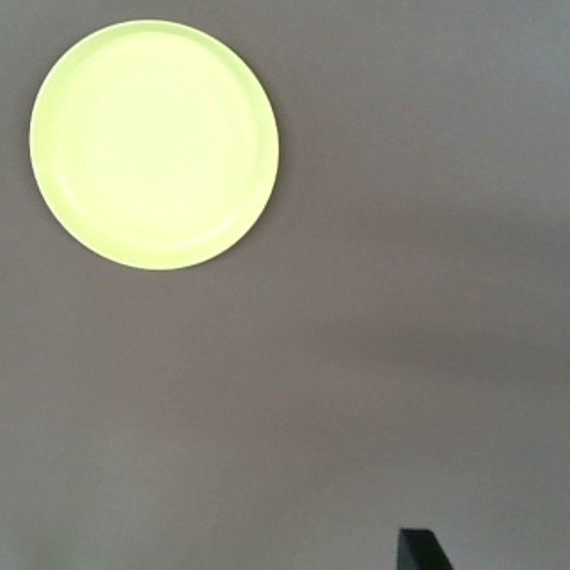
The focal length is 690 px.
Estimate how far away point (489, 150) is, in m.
0.532
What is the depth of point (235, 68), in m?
0.504
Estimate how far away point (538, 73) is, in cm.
51.1
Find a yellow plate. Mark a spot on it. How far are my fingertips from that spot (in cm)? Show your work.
Where the fingertips would meet: at (202, 545), depth ≈ 16.4 cm
Yellow plate: at (155, 137), depth ≈ 52.5 cm
Forward = object depth - fingertip depth = 52.5 - 16.4 = 36.1 cm
Right of the fingertips ≈ -6.0 cm
Down from the fingertips ≈ -18.1 cm
Distance = √(forward² + right² + down²) = √(36.1² + (-6.0)² + (-18.1)²) = 40.8 cm
